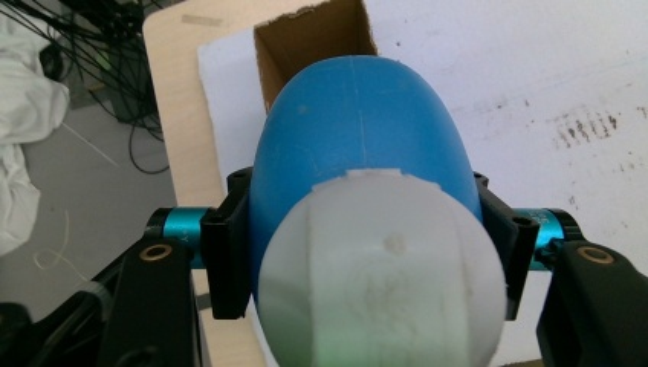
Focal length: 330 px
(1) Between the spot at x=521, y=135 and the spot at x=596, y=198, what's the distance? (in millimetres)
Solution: About 108mm apart.
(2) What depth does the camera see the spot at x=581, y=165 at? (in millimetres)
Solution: 384mm, roughly.
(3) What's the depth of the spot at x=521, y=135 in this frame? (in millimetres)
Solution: 397mm from the camera.
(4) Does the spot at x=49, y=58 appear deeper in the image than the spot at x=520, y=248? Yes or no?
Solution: Yes
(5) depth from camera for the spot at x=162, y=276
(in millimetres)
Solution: It's 65mm away.
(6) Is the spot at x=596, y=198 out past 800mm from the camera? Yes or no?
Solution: No
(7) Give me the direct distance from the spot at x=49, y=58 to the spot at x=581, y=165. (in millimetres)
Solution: I get 1926mm.
